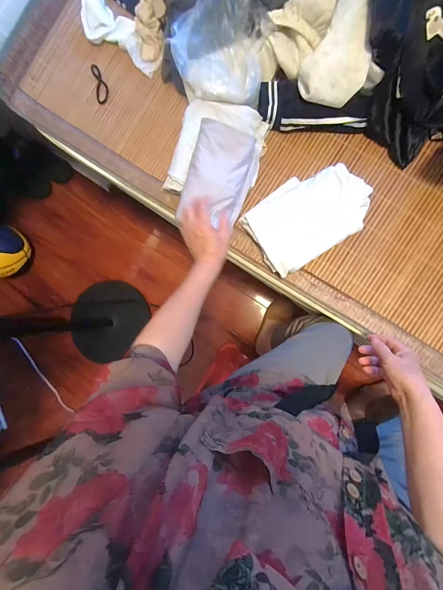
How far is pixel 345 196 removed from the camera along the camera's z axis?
550 millimetres

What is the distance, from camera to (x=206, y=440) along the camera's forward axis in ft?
0.752

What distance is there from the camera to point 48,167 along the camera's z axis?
1.168 meters

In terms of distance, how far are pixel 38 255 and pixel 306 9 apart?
1280 millimetres

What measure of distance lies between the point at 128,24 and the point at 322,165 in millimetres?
571

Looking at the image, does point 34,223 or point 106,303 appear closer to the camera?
point 106,303

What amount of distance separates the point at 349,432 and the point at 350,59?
0.636 m

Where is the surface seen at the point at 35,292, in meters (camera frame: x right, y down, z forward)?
(-0.858, -0.009, 1.239)

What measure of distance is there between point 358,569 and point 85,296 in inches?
42.49

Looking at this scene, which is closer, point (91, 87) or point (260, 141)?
point (260, 141)

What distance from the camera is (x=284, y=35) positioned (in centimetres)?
55.9

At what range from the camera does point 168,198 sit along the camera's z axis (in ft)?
2.098

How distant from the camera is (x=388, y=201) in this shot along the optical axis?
58.3cm

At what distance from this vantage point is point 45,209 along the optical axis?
3.859 ft

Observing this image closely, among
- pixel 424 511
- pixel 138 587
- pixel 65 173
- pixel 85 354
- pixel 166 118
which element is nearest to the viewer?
pixel 138 587

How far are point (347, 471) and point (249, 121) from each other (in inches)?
25.27

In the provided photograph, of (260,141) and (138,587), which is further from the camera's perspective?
(260,141)

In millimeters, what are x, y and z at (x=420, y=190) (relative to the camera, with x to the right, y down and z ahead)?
(428, -225, 578)

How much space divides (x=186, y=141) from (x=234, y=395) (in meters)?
0.531

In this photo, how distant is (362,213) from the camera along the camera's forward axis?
0.560 metres

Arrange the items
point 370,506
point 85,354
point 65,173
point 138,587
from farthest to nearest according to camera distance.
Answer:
1. point 65,173
2. point 85,354
3. point 370,506
4. point 138,587

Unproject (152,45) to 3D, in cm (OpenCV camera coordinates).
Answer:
(-16.6, -59.8, 64.4)

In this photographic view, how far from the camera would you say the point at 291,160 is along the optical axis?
0.611 meters
